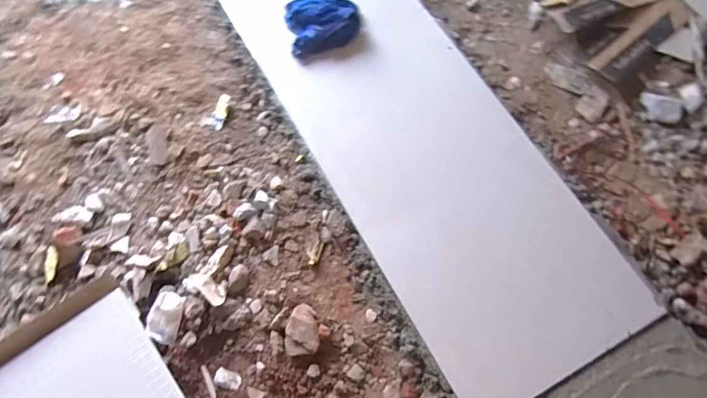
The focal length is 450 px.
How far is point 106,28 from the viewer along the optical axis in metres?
1.60

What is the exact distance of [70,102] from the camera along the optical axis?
1.50 metres

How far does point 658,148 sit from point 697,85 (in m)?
0.23

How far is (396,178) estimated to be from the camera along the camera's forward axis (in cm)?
136.4

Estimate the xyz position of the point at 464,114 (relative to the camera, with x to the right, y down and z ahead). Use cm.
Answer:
(34.6, -26.2, 141.2)

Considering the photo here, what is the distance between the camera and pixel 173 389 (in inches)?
43.38

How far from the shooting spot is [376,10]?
158.3 centimetres

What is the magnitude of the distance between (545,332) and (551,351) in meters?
0.05

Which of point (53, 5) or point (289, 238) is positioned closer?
point (289, 238)

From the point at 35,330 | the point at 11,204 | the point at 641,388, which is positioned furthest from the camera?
the point at 11,204

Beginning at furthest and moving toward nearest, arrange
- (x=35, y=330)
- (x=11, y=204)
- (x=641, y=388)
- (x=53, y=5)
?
(x=53, y=5)
(x=11, y=204)
(x=35, y=330)
(x=641, y=388)

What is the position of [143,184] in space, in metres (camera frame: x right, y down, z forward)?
(-0.650, -0.044, 1.396)

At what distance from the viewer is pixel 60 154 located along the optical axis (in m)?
1.43

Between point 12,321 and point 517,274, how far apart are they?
140.3cm

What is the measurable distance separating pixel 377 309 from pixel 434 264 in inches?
8.17

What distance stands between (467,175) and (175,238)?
88.4 cm

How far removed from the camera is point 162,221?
4.461ft

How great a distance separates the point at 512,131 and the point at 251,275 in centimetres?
88.5

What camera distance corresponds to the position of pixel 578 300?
3.828ft

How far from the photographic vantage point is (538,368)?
1123mm

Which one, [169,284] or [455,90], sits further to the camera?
[455,90]

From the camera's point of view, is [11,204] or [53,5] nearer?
[11,204]

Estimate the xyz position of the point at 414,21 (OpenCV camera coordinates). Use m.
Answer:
(0.207, -0.600, 1.548)
